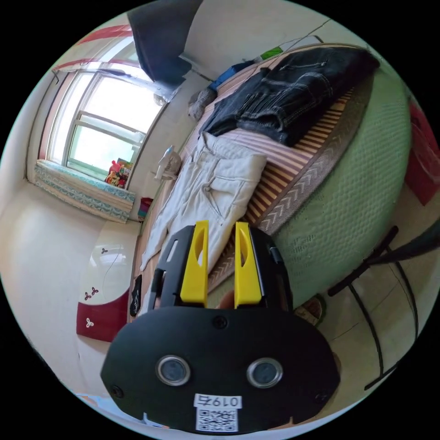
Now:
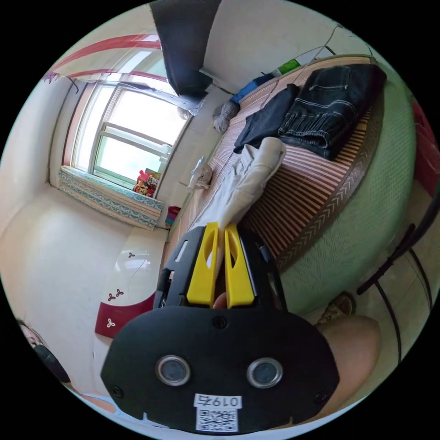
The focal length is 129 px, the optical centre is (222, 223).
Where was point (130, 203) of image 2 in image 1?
[102, 195]
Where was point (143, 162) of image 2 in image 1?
[115, 152]
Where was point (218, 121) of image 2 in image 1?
[193, 108]
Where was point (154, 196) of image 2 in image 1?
[125, 187]
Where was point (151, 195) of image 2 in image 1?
[123, 186]
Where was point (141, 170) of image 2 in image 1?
[113, 160]
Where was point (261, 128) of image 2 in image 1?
[224, 113]
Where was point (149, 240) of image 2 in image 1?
[122, 233]
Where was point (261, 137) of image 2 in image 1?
[222, 122]
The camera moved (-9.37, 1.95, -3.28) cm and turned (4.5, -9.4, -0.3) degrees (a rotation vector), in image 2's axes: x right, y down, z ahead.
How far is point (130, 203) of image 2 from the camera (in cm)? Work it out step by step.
In image 1: (102, 195)
Lens distortion: too large to triangulate
Depth by eye ≈ 194.7 cm
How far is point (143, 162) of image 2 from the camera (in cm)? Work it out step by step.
In image 1: (115, 152)
Lens distortion: too large to triangulate
Depth by eye ≈ 198.2 cm
